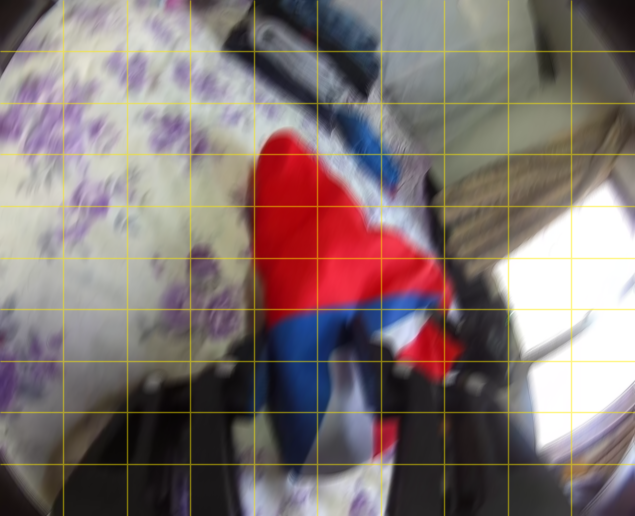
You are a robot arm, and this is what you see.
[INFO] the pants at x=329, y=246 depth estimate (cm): 12.8
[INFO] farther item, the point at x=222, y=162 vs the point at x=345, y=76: point at x=345, y=76
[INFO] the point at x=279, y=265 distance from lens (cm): 12.1
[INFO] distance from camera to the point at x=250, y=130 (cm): 19.4
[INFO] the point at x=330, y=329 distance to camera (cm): 11.1
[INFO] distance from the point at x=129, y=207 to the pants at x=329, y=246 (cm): 10.1
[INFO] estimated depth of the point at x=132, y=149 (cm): 9.0
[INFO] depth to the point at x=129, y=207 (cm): 8.2
